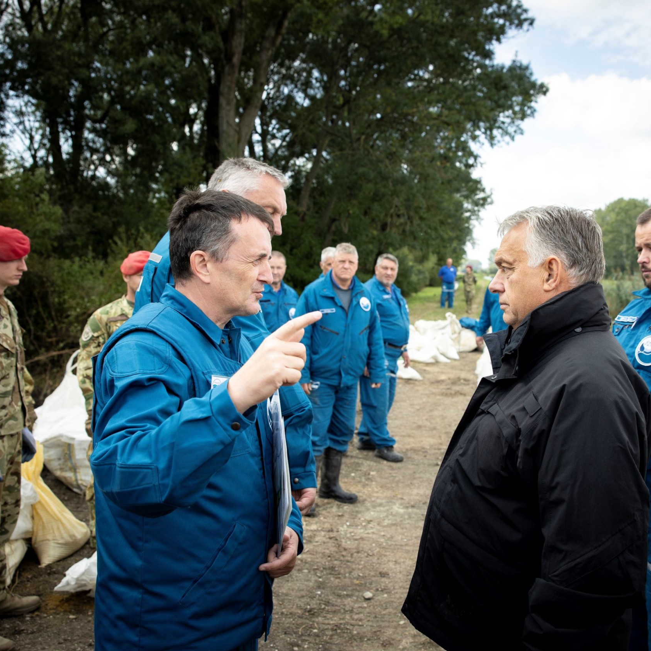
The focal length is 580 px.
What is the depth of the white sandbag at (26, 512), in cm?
382.6
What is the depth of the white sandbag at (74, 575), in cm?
341.2
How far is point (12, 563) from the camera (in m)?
3.715
